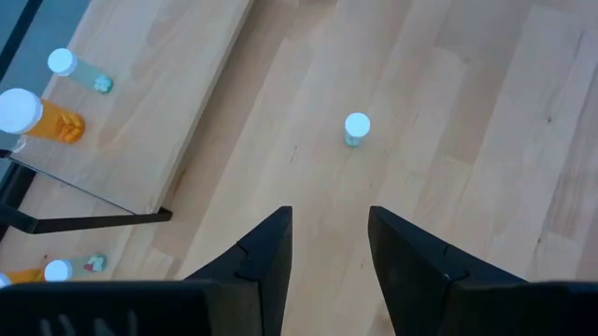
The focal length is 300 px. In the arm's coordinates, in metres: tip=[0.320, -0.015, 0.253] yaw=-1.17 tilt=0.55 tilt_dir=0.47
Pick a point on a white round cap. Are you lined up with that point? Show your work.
White round cap: at (59, 269)
Spot straight below the gripper: (320, 231)
Offset right in the image ~ -0.283 m
Offset up in the image ~ -0.042 m
Image right, in the arm's axes = (cos(yaw), sin(yaw)) = (cos(-1.17), sin(-1.17)) = (0.390, -0.921)
Image up, in the arm's axes = (-sin(yaw), cos(yaw)) = (0.921, 0.390)
Move = offset right * image right + offset up * image up = -0.283 * (0.390, -0.921) + (-0.042) * (0.921, 0.390) = (-0.149, 0.244) m
Goal = tip + move = (0.320, -0.015) + (-0.149, 0.244) = (0.171, 0.229) m
Length of the move = sqrt((-0.149)**2 + 0.244**2) = 0.286 m
Lined up (within 0.02 m)? 0.286 >= 0.02, so no
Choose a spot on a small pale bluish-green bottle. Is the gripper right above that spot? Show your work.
Small pale bluish-green bottle: at (65, 64)
Spot straight below the gripper: (320, 231)
Offset right in the image ~ -0.259 m
Offset up in the image ~ 0.165 m
Image right, in the arm's axes = (cos(yaw), sin(yaw)) = (cos(-1.17), sin(-1.17)) = (0.390, -0.921)
Image up, in the arm's axes = (-sin(yaw), cos(yaw)) = (0.921, 0.390)
Move = offset right * image right + offset up * image up = -0.259 * (0.390, -0.921) + 0.165 * (0.921, 0.390) = (0.051, 0.303) m
Goal = tip + move = (0.320, -0.015) + (0.051, 0.303) = (0.371, 0.288) m
Length of the move = sqrt(0.051**2 + 0.303**2) = 0.307 m
Lined up (within 0.02 m)? 0.307 >= 0.02, so no
